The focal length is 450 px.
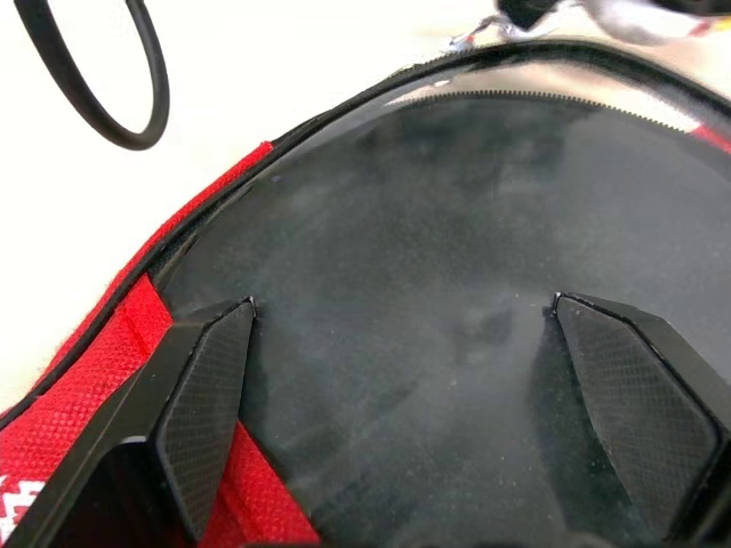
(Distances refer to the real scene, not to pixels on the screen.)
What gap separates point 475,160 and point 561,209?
0.026m

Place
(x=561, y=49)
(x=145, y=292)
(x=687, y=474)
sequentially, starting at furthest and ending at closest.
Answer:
(x=561, y=49) → (x=145, y=292) → (x=687, y=474)

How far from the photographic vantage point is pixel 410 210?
0.116 meters

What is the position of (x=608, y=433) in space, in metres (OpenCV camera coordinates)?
(0.044, 0.029, 0.080)

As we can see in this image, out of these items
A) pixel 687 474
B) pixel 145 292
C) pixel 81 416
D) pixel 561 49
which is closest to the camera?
pixel 687 474

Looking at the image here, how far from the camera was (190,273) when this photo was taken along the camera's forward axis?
106mm

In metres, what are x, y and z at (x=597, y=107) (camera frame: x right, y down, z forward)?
(0.068, -0.047, 0.128)

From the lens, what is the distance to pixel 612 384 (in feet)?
0.261

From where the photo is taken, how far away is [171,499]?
0.063 meters

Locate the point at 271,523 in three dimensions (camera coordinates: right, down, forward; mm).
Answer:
(-17, 47, 84)

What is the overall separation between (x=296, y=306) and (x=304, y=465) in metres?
0.035

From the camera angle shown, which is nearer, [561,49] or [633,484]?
[633,484]

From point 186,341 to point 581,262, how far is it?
90mm

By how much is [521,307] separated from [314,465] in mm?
57

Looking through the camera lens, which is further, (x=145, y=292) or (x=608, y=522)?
(x=145, y=292)

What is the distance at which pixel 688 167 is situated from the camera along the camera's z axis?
119 mm

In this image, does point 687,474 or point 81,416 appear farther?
point 81,416

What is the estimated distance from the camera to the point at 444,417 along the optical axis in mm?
93

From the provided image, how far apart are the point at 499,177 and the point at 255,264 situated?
0.068 m

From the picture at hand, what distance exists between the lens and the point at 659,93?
0.461 ft

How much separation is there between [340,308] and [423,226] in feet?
0.099

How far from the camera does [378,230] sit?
114 millimetres

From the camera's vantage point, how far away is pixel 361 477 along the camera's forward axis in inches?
3.40
